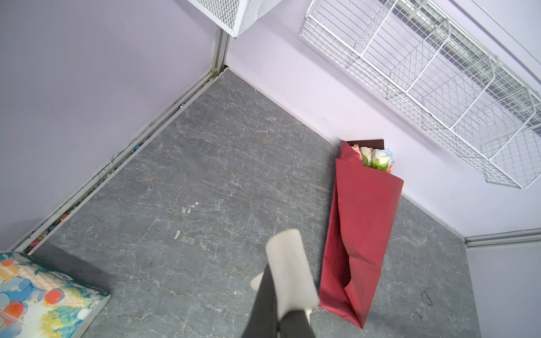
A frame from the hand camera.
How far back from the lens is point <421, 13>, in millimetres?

Around 407 mm.

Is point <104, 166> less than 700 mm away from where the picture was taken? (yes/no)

Yes.

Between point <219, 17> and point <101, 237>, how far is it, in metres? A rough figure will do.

Best guess: 0.40 m.

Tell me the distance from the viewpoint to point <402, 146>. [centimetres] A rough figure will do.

It's roughly 63 cm from the lens.

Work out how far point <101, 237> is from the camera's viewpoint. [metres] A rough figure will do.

I'd say 0.34 m.

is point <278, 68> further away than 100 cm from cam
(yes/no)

No.

